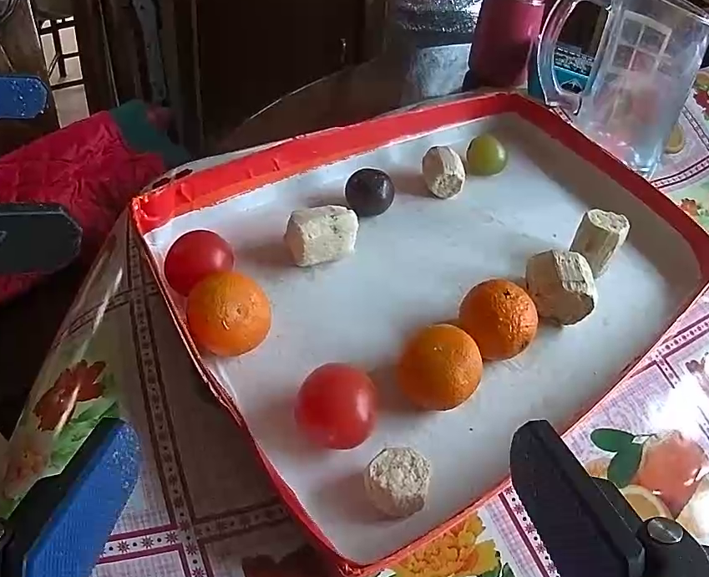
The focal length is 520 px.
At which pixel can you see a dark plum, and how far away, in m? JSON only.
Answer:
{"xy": [370, 191], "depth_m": 0.278}

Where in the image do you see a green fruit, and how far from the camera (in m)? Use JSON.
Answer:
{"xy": [487, 154], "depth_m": 0.320}

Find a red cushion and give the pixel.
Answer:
(43, 191)

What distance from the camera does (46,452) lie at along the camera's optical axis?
0.582ft

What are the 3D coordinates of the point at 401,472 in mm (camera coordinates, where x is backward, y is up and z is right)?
(-172, -64, 17)

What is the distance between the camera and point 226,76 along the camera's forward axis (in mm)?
1180

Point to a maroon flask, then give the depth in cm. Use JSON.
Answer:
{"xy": [504, 24], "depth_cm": 47.2}

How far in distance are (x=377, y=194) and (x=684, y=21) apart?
24.5 centimetres

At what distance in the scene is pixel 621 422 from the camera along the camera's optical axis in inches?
8.47

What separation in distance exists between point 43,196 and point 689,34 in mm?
681

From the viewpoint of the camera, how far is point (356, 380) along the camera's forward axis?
186 millimetres

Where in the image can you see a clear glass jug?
(638,74)

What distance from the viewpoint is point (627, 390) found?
0.228m

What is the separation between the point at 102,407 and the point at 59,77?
2.153 meters

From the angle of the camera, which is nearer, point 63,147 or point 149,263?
point 149,263

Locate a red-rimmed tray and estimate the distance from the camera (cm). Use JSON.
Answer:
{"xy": [701, 242], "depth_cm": 27.9}

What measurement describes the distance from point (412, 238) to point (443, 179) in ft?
0.152

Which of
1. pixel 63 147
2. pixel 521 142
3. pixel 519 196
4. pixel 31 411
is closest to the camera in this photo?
pixel 31 411

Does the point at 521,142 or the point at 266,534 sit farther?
the point at 521,142

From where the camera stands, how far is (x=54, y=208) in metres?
0.105

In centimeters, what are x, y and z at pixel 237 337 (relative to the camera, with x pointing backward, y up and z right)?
(-20.0, -2.0, -4.6)

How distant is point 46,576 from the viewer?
62mm

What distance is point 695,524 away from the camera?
0.179 meters
